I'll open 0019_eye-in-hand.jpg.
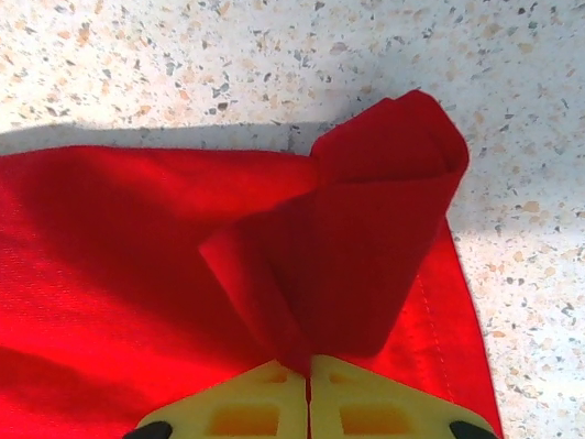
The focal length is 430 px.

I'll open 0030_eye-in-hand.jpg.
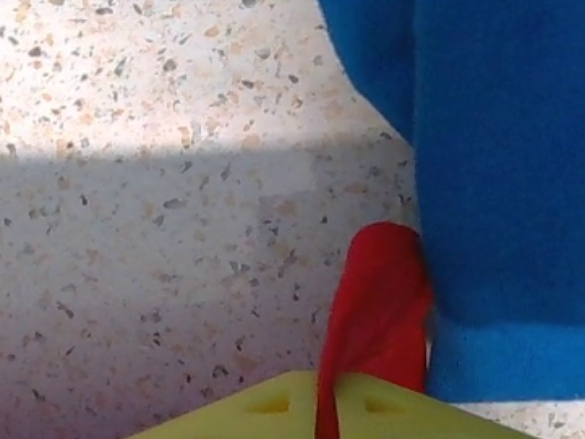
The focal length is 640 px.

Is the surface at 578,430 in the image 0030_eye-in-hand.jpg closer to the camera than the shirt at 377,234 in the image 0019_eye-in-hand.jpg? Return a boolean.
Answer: False
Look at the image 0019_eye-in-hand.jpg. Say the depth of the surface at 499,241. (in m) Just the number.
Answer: 0.12
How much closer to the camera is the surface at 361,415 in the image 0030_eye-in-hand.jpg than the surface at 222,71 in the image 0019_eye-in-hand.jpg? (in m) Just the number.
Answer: 0.04
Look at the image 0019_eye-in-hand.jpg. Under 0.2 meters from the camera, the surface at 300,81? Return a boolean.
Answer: True
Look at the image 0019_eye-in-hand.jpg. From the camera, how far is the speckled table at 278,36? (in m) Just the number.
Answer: 0.12
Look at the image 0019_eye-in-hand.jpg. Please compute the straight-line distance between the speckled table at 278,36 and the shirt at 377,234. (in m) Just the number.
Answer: 0.06
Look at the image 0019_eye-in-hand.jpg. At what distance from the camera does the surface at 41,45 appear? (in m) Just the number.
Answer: 0.12
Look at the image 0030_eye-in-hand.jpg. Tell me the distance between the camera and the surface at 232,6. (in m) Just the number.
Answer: 0.13
